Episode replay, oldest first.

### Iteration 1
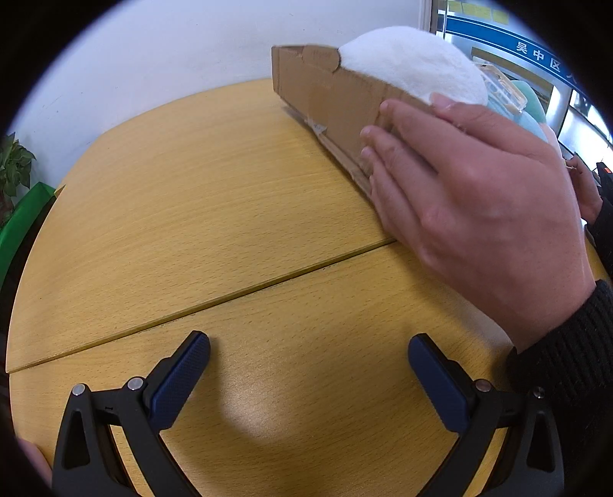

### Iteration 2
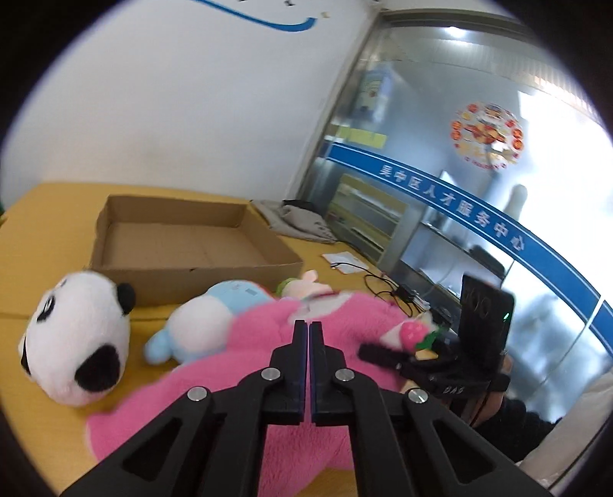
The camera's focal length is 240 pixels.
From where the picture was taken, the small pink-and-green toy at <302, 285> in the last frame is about 46.6 centimeters away.
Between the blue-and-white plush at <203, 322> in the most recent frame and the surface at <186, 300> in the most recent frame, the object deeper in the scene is the surface at <186, 300> in the most recent frame.
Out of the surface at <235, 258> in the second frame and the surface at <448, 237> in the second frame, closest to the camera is the surface at <235, 258> in the second frame.
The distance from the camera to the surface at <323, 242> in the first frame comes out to 16.2 centimeters.
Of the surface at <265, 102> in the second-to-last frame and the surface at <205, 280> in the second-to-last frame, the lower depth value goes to the surface at <205, 280> in the second-to-last frame.
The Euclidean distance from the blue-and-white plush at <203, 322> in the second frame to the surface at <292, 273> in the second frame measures 28.0 centimeters.
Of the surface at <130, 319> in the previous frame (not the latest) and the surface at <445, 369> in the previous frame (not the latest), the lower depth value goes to the surface at <445, 369> in the previous frame (not the latest).
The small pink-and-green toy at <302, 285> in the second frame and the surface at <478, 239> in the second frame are 67.4 centimeters apart.
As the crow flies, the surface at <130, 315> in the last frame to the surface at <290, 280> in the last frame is 33.1 centimeters.
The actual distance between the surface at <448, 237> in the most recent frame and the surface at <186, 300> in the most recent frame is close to 86.5 centimeters.
